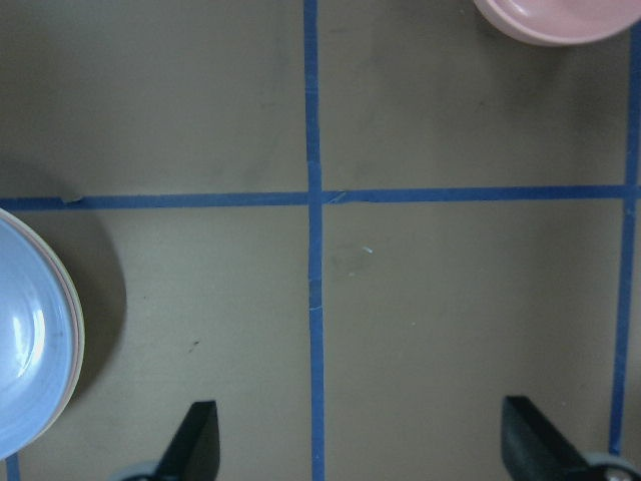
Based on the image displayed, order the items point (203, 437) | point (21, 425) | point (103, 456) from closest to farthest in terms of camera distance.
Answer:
1. point (203, 437)
2. point (21, 425)
3. point (103, 456)

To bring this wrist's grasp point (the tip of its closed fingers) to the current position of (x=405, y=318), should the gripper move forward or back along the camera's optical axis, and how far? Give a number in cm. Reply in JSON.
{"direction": "forward", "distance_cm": 19.8}

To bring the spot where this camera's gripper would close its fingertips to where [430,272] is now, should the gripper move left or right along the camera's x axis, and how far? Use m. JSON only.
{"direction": "right", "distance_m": 0.069}

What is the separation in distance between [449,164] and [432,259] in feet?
0.237

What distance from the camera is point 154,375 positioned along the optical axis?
0.361 meters

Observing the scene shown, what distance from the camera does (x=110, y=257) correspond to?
1.154 ft

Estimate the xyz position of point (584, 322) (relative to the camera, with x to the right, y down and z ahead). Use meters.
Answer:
(0.201, 0.066, 0.360)

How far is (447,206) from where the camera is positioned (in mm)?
350

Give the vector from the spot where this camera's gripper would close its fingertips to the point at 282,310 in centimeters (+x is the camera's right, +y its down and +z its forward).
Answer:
(-4.4, -0.4, 19.8)

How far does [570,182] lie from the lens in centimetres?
34.9

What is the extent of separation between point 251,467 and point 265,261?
16.8 centimetres

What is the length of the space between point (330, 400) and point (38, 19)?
35.9 cm

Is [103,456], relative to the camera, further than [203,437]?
Yes

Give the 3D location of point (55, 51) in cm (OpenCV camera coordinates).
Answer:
(-19.8, -13.6, 33.7)

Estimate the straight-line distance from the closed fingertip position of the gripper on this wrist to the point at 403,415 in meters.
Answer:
0.227

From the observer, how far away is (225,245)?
1.156 feet

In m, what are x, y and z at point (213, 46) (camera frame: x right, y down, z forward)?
(-0.082, -0.139, 0.338)

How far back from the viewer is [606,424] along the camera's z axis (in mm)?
369

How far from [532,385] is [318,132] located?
0.846ft

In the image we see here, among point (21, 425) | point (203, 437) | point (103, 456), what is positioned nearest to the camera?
point (203, 437)

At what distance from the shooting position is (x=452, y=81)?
1.121ft

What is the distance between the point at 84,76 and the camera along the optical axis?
13.36 inches

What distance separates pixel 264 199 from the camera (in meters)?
0.350

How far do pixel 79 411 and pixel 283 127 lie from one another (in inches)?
10.76

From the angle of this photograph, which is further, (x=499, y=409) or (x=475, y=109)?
(x=499, y=409)

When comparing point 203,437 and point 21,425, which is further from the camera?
point 21,425

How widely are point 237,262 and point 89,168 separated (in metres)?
0.130
